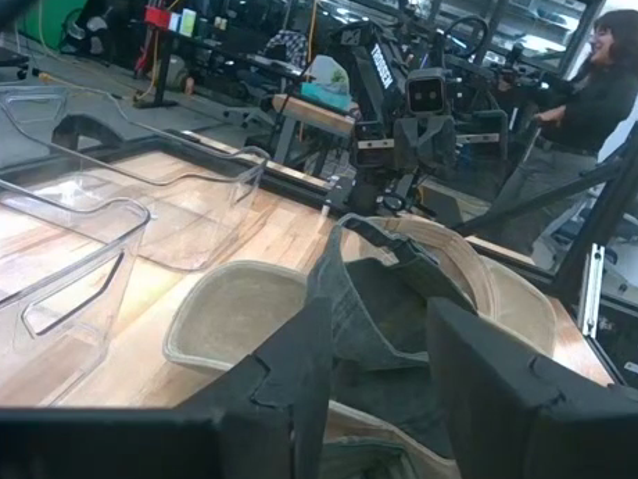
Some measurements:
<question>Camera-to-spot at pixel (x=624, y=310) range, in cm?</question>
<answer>70.7 centimetres</answer>
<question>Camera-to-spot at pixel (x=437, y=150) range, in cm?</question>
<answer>50.8 centimetres</answer>
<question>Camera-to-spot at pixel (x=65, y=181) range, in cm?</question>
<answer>56.1 centimetres</answer>
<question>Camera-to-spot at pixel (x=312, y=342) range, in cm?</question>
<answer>8.0 centimetres</answer>
